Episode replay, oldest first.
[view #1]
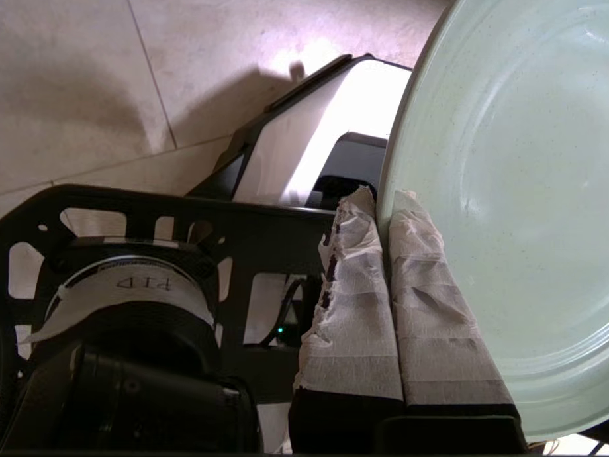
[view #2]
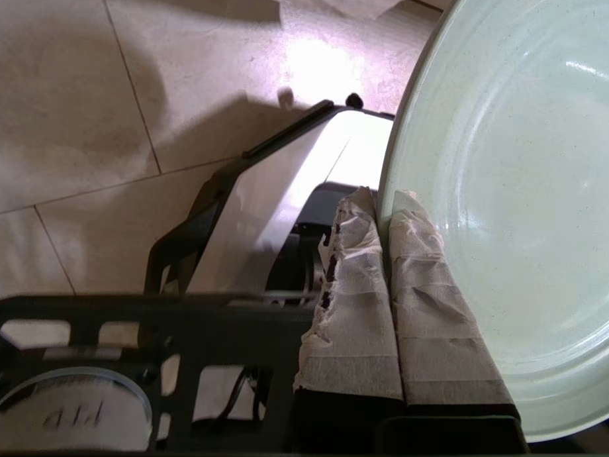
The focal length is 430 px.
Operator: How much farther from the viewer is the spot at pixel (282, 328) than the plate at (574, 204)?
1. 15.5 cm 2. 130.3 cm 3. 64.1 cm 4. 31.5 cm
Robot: 1
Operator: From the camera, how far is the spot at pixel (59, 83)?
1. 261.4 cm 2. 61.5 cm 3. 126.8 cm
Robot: 2
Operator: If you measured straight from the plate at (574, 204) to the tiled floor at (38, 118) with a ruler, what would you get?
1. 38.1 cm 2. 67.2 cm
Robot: 2
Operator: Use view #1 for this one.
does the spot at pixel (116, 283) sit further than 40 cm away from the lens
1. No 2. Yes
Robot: 1
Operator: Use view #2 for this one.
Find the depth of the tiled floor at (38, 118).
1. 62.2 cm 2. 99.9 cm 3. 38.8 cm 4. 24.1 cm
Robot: 1
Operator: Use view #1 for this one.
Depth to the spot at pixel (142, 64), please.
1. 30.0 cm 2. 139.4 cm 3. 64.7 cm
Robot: 3
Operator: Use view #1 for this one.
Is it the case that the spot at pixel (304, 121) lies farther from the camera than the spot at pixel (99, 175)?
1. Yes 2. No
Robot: 2
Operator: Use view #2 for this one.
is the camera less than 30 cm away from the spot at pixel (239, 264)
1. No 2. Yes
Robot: 1
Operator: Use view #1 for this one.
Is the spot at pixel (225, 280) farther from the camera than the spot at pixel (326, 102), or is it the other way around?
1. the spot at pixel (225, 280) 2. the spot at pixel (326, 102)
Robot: 2
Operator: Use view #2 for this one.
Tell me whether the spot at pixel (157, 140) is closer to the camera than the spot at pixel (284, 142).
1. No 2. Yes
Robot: 1
